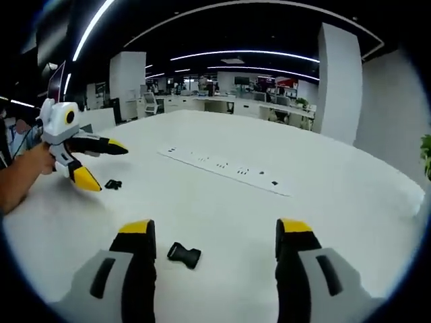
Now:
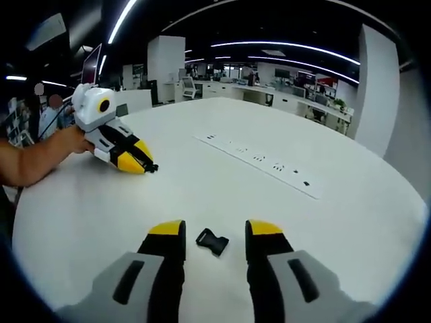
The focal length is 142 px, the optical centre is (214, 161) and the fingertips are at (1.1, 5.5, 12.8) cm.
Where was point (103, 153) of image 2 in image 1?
[63, 167]
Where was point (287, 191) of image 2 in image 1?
[255, 193]
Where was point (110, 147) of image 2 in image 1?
[69, 160]
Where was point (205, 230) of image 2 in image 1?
[174, 244]
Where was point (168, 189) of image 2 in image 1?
[133, 205]
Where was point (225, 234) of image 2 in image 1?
[195, 246]
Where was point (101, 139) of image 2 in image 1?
[62, 153]
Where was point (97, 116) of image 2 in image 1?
[64, 127]
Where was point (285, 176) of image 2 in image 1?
[250, 179]
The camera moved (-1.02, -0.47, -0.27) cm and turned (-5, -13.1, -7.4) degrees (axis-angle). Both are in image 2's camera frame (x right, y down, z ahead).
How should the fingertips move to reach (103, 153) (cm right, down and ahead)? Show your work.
In image 1: (63, 167)
Lens distortion: too large to triangulate
Depth by eye ≈ 18.7 cm
Right of the camera ≈ -18.9 cm
Down from the camera ≈ -1.2 cm
From the fingertips = (right, down, depth) − fingertips = (-18.9, -1.2, 18.7) − (1.1, 5.5, 12.8) = (-20.0, -6.7, 5.9) cm
Is that point where the fingertips would close? no
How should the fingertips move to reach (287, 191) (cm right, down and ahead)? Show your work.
In image 1: (255, 193)
Lens distortion: too large to triangulate
Depth by eye ≈ 19.0 cm
Right of the camera ≈ 10.9 cm
Down from the camera ≈ 4.6 cm
From the fingertips = (right, down, depth) − fingertips = (10.9, 4.6, 19.0) − (1.1, 5.5, 12.8) = (9.8, -0.9, 6.2) cm
Is that point where the fingertips would close? no
